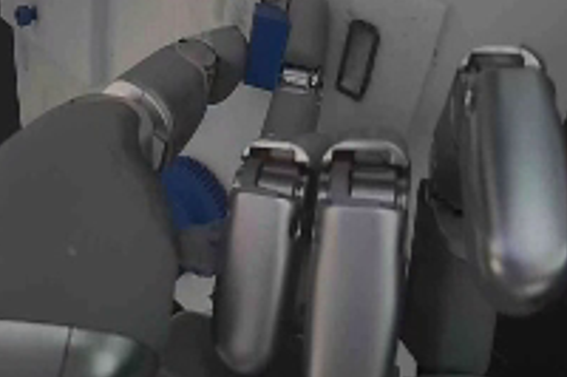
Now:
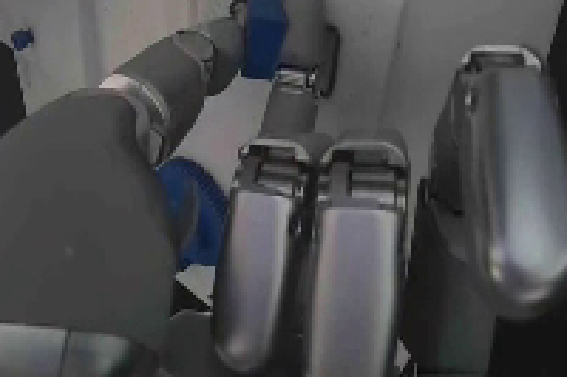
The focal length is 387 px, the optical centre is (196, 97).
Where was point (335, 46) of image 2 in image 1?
[373, 47]
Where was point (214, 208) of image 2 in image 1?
[216, 207]
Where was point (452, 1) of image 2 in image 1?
[492, 13]
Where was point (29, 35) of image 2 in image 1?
[34, 12]
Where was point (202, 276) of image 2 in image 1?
[194, 287]
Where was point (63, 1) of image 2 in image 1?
out of view
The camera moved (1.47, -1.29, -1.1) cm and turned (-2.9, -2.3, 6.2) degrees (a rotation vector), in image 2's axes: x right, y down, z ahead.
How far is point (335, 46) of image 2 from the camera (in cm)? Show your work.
In image 1: (373, 47)
Lens distortion: too large to triangulate
Depth ≈ 13.8 cm
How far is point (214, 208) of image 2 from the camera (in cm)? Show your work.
In image 1: (216, 207)
Lens distortion: too large to triangulate
Depth ≈ 21.5 cm
